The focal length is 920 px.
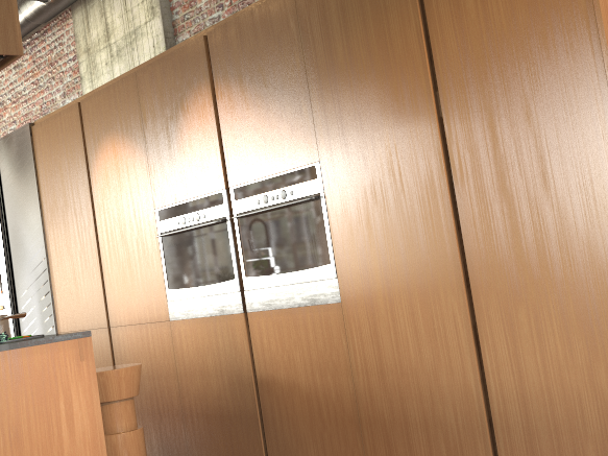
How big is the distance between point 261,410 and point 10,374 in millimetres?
2385

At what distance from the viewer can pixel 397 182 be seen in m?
4.78

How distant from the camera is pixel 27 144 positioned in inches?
313

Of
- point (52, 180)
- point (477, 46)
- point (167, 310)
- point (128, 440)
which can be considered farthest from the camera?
point (52, 180)

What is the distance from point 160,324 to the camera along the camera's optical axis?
657 cm

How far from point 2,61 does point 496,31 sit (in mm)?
2260

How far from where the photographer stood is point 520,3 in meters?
4.15

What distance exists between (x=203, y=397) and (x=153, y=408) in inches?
26.6

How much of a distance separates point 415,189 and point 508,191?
551 mm

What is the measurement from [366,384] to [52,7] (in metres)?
5.23

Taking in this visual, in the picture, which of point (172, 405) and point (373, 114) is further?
point (172, 405)

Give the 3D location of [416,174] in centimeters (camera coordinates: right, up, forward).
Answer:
(56, 27, 468)

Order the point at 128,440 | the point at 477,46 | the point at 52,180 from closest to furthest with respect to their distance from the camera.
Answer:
the point at 477,46 < the point at 128,440 < the point at 52,180

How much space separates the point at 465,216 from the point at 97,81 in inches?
200

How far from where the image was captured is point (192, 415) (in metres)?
6.34

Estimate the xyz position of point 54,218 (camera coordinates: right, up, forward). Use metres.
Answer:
(-2.11, 0.08, 7.69)

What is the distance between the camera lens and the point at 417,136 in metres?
4.65

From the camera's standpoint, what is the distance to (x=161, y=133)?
6373 mm

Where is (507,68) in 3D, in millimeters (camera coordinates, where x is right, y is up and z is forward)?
(911, 719, 4231)

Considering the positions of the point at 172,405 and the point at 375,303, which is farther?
the point at 172,405

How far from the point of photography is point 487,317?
174 inches

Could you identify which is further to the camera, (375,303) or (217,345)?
(217,345)

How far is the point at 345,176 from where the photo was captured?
16.6ft
